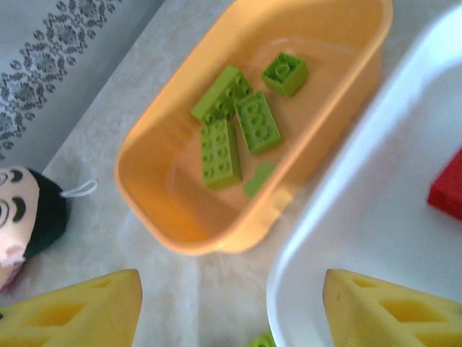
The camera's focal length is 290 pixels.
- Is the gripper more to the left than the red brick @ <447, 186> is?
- Yes
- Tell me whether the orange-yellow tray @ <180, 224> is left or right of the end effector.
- Should be left.
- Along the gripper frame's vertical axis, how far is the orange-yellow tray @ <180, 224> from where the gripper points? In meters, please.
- Move 0.073m down.
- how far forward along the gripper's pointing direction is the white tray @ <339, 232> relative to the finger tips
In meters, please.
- 0.089m in the pointing direction.
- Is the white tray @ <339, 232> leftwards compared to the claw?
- No
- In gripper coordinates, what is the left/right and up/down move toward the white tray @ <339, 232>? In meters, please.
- Go 0.074m right and 0.046m down.
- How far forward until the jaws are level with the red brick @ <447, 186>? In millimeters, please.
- Roughly 71mm.
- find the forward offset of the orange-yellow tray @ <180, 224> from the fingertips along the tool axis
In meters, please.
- It's 0.136m.
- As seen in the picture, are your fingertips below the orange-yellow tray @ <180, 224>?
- Yes.
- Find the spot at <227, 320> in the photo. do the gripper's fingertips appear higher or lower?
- The gripper's fingertips are higher in the photo.
